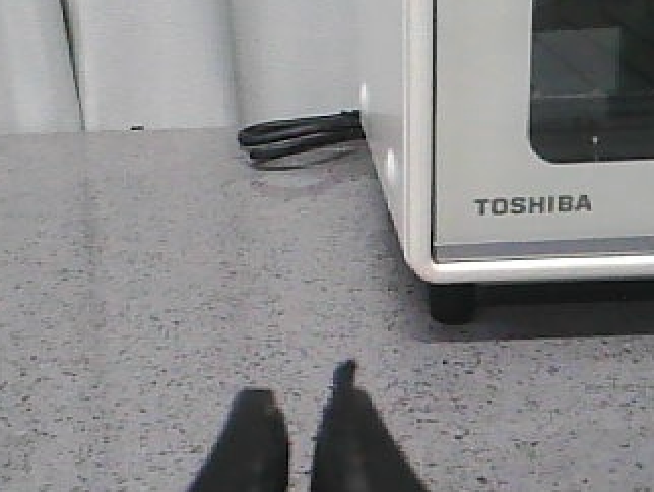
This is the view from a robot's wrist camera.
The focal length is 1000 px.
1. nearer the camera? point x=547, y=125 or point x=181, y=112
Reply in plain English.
Point x=547, y=125 is closest.
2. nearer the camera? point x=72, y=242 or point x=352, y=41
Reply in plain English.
Point x=72, y=242 is closest.
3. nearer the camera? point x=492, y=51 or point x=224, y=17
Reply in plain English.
Point x=492, y=51 is closest.
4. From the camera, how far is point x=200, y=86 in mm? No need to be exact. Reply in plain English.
Approximately 665 mm.
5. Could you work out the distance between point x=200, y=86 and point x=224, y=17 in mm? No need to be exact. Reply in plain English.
Approximately 49 mm.
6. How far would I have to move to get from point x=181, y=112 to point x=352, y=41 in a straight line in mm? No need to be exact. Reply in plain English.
About 126 mm, straight-line.
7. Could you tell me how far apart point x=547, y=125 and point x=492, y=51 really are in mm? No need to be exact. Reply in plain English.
About 32 mm, straight-line.
